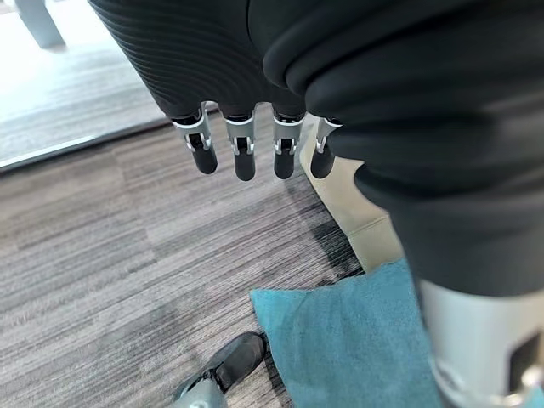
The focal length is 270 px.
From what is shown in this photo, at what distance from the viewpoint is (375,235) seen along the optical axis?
0.530 m

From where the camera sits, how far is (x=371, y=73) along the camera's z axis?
0.170 ft

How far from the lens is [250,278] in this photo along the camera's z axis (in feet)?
1.949

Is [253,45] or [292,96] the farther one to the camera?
[292,96]

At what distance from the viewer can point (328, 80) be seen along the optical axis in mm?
61

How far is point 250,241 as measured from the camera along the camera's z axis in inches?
24.70

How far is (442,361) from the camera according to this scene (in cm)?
7.5

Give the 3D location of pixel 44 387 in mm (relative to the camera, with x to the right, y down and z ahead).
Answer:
(-415, 299, 468)

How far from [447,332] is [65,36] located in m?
1.013

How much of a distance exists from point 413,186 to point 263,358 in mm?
564

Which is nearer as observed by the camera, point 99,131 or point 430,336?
point 430,336

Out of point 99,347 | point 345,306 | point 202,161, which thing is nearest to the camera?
point 202,161

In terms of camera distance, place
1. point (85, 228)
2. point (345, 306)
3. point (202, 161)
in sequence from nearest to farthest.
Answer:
1. point (202, 161)
2. point (345, 306)
3. point (85, 228)

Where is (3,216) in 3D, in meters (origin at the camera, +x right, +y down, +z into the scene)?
(-0.583, -0.006, 0.562)

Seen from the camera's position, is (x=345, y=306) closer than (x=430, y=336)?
No

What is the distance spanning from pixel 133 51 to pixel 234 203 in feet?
1.923

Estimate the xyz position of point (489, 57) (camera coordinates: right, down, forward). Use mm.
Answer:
(33, -25, 41)

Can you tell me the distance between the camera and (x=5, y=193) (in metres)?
0.579

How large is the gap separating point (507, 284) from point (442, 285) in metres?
0.012

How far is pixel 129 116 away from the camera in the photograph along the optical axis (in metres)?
0.653

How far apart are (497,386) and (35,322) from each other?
69.2 cm

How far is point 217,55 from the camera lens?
0.260 feet

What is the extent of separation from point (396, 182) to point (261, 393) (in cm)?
57.7
